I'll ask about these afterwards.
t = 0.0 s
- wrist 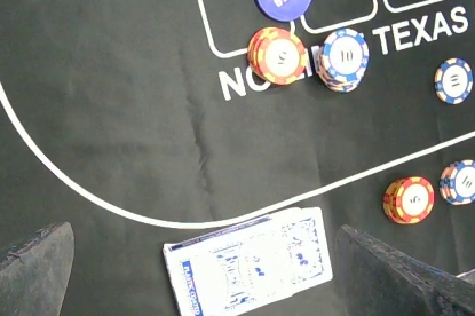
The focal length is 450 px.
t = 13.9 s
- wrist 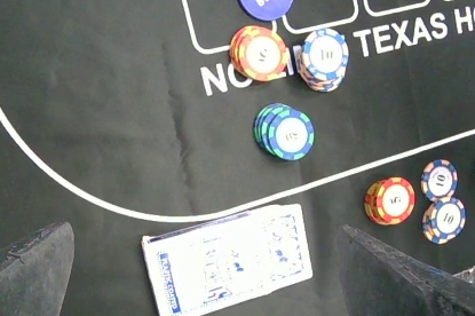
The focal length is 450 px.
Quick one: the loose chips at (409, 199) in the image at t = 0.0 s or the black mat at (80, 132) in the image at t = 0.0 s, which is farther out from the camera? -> the loose chips
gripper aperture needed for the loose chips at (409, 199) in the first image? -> 0.044 m
